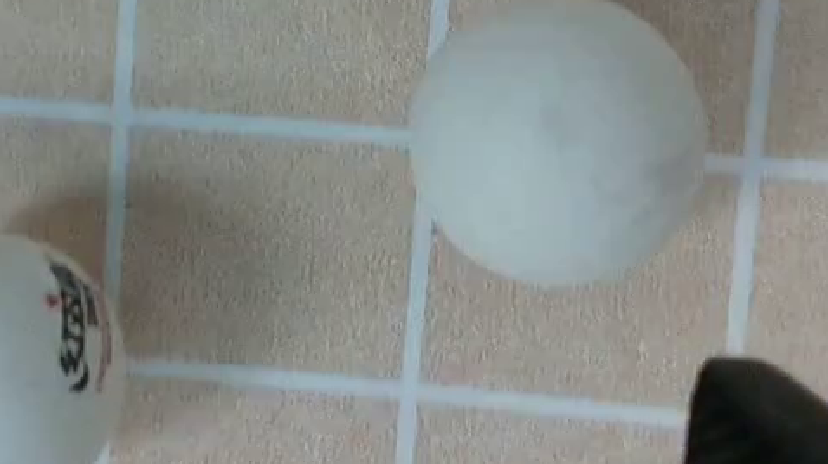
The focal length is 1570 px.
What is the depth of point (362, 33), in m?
0.237
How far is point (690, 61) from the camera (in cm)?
23.3
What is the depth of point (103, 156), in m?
0.243
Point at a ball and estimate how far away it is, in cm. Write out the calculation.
Location: (556, 120)
Edge pixels: (411, 140), (705, 140)
Size in pixels = 705 - 411 = 294 px
Physical size ~ 3.8 cm
Depth = focal length * physical size / size in pixels = 1570 * 3.8 / 294 = 20.3 cm
